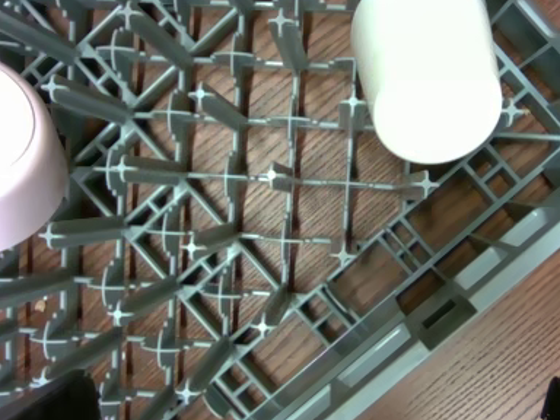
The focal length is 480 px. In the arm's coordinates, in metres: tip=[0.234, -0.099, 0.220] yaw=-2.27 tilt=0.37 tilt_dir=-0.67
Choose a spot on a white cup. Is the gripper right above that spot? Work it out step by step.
White cup: pixel (422, 31)
Where the gripper would land: (327, 255)
Gap right in the image: about 0.042 m
Gap up in the image: about 0.114 m
Image right, in the arm's axes = (cos(yaw), sin(yaw)) = (cos(-2.27), sin(-2.27)) = (-0.644, -0.765)
Image up, in the arm's axes = (-sin(yaw), cos(yaw)) = (0.765, -0.644)
Move = gap right * image right + gap up * image up = 0.042 * (-0.644, -0.765) + 0.114 * (0.765, -0.644) = (0.060, -0.106) m
New position = tip + move = (0.234, -0.099) + (0.060, -0.106) = (0.294, -0.205) m
Distance to move = sqrt(0.060^2 + (-0.106)^2) = 0.122 m
Lined up (within 0.02 m)? 0.122 >= 0.02, so no
